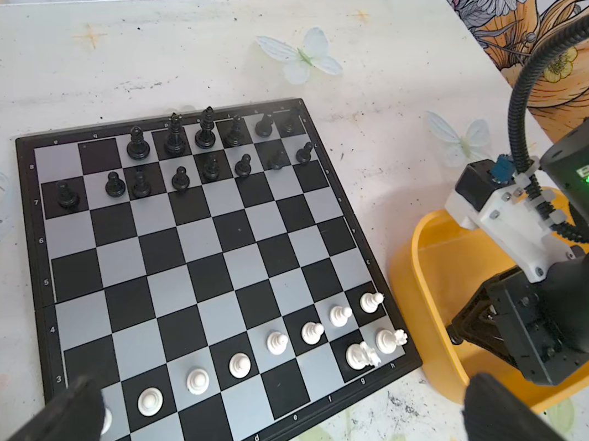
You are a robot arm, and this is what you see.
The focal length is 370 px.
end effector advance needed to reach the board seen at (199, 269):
19.1 centimetres
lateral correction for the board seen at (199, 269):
left
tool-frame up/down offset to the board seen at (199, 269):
down by 11.2 centimetres
